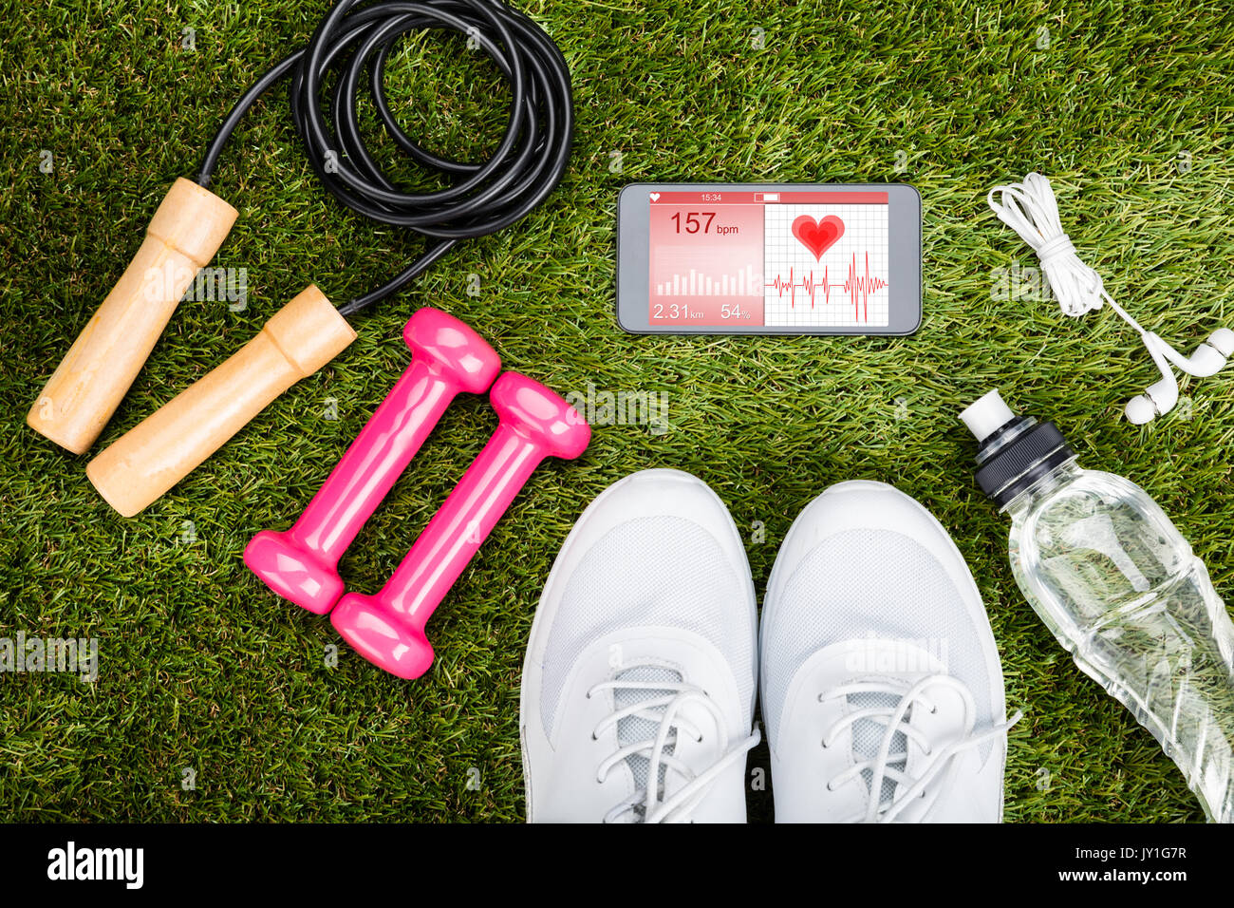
Operator: Could you work out the distance between the white sneaker seen at 643,662 and the wooden jump rope handle seen at 132,317?
(A) 12.7 cm
(B) 18.7 cm
(C) 27.6 cm
(D) 40.6 cm
Robot: (C) 27.6 cm
Operator: Give me the range from the camera to the pink dumbbell seen at 373,460.
(A) 51.2 cm
(B) 27.6 cm
Robot: (A) 51.2 cm
Operator: Please report the distance between the lens and the white sneaker seen at 643,662.
(A) 53.7 cm
(B) 28.6 cm
Robot: (A) 53.7 cm
Operator: how far away is the earbud seen at 1156,389 from the pink dumbbell seen at 373,460
(A) 144.4 cm
(B) 35.4 cm
(C) 90.3 cm
(D) 56.5 cm
Robot: (B) 35.4 cm
Operator: How far back from the lens is the wooden jump rope handle seen at 132,317?
(A) 112.1 cm
(B) 24.8 cm
(C) 52.7 cm
Robot: (C) 52.7 cm
